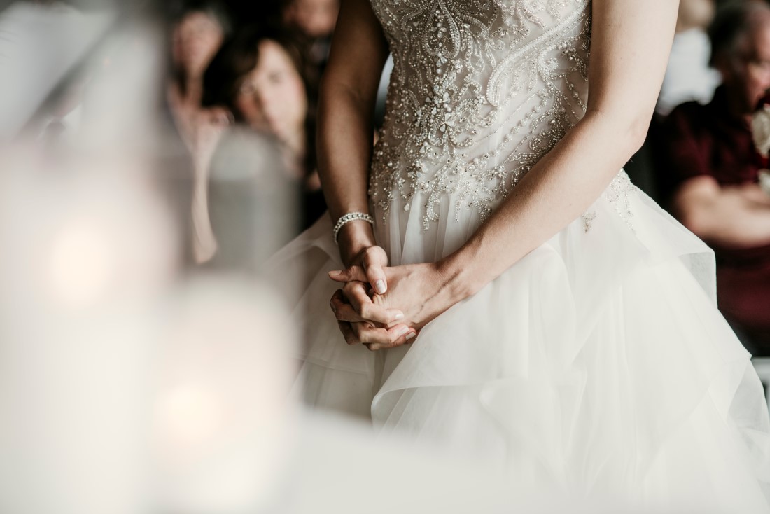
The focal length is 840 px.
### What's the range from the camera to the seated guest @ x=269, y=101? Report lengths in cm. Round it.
About 172 cm

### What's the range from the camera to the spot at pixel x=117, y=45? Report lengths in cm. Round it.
About 182 cm

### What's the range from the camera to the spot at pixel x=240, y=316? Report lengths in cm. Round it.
About 187 cm

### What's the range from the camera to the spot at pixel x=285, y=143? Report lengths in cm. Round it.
About 173 cm

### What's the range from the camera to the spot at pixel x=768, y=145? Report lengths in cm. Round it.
About 154 cm

